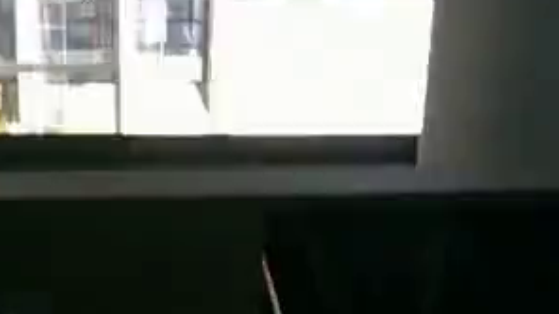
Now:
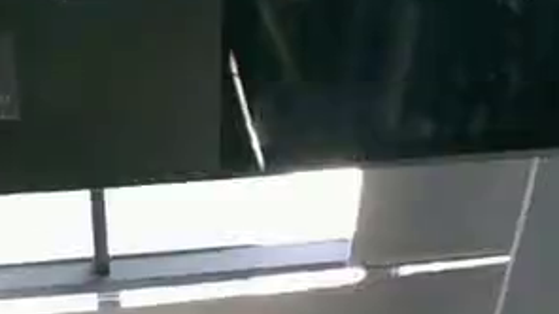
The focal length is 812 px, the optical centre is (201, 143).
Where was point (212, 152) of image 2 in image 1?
out of view
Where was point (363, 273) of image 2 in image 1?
out of view
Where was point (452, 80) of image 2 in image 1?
out of view
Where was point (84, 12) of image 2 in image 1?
[125, 274]
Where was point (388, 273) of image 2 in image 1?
out of view
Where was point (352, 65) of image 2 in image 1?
out of view
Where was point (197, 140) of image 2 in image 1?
out of view
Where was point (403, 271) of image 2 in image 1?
out of view
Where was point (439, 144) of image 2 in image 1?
out of view
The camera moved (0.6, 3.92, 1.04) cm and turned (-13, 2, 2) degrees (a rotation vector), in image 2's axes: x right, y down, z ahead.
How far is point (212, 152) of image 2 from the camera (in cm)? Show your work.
Same point in image 1: out of view, so can't triangulate
Depth ≈ 45.0 cm
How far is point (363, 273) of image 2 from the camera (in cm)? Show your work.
Same point in image 1: out of view, so can't triangulate
Depth ≈ 278.0 cm
